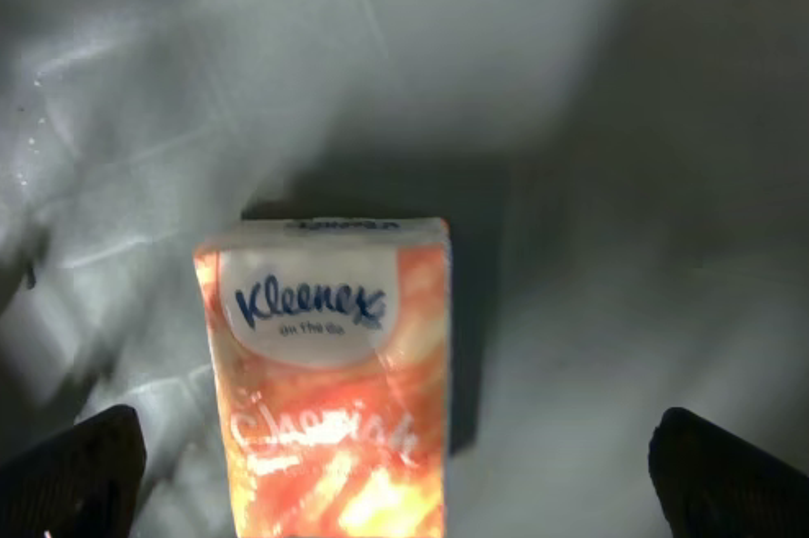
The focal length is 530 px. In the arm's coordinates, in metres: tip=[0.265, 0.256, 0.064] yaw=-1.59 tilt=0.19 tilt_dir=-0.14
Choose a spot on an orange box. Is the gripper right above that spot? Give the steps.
Orange box: pixel (325, 288)
Where the gripper would land: (386, 404)
Gap right in the picture ≈ -0.012 m
Gap up in the picture ≈ 0.024 m
Picture right, in the arm's axes = (cos(yaw), sin(yaw)) = (cos(-1.59), sin(-1.59)) = (-0.019, -1.000)
Picture up, in the arm's axes = (-sin(yaw), cos(yaw)) = (1.000, -0.019)
Move = gap right × picture right + gap up × picture up = -0.012 × (-0.019, -1.000) + 0.024 × (1.000, -0.019) = (0.024, 0.012) m
Target = tip + move = (0.265, 0.256) + (0.024, 0.012) = (0.289, 0.268) m
Length of the move = √(0.024² + 0.012²) = 0.027 m
Lined up (within 0.02 m)? 0.027 ≥ 0.02, so no
